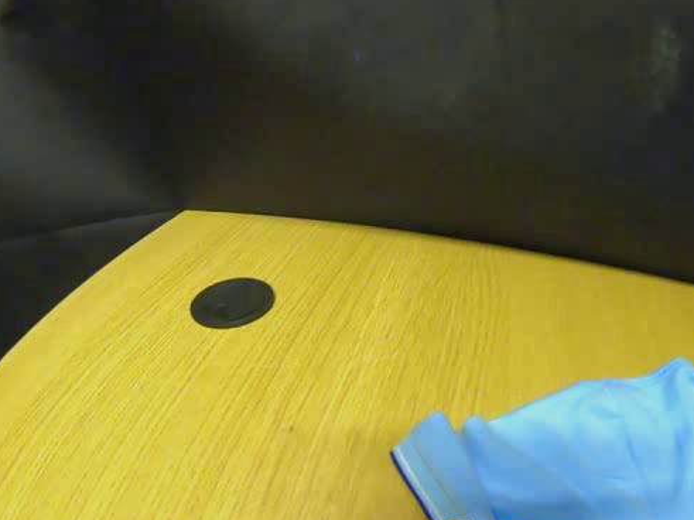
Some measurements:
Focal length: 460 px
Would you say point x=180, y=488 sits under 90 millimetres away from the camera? no
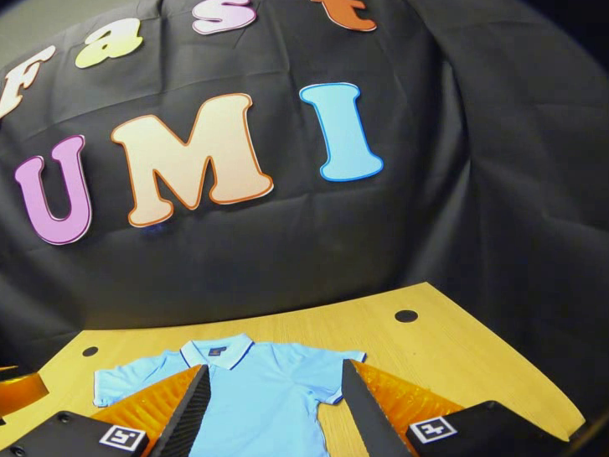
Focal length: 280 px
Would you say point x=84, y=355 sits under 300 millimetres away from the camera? no
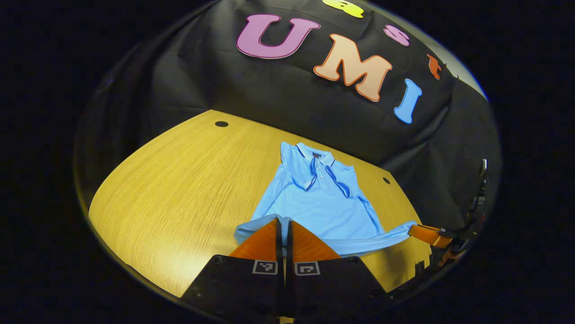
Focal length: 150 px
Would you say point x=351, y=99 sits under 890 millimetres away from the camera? yes
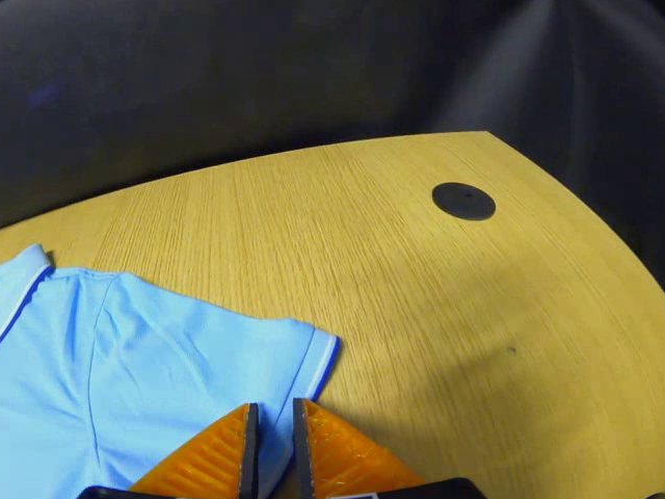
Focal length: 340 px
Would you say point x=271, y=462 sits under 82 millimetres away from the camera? no
